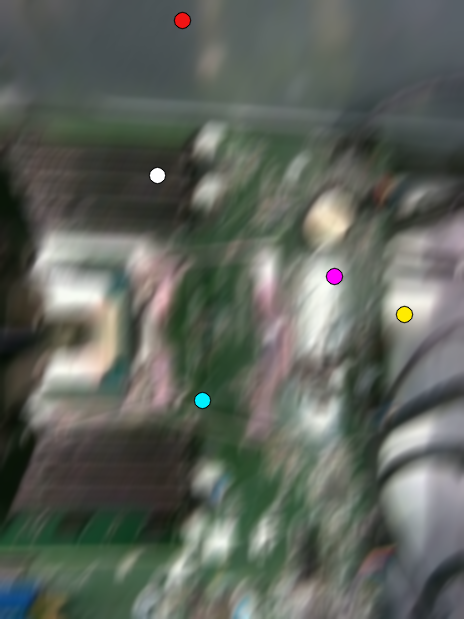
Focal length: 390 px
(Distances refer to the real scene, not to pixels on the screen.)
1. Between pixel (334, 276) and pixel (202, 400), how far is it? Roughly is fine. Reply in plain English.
Around 8 cm, point to point.
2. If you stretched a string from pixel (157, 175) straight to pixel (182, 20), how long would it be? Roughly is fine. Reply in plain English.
Best guess: 6 cm.
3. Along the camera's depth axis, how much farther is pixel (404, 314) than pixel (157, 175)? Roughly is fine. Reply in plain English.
Estimated 3 cm.
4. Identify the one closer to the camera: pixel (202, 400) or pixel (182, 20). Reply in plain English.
Pixel (182, 20) is nearer the lens.
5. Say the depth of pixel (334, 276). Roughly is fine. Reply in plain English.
About 18 cm.
